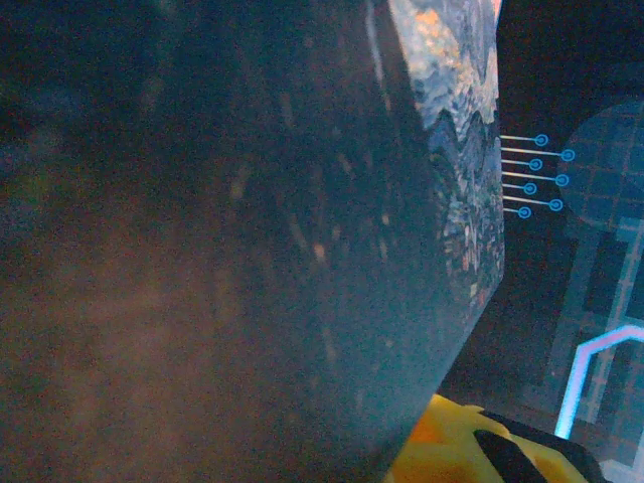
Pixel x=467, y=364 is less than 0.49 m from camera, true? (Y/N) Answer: N
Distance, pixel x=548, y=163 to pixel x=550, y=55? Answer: around 0.160 m
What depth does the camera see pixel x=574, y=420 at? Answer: around 0.568 m
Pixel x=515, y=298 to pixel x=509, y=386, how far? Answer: around 0.140 m
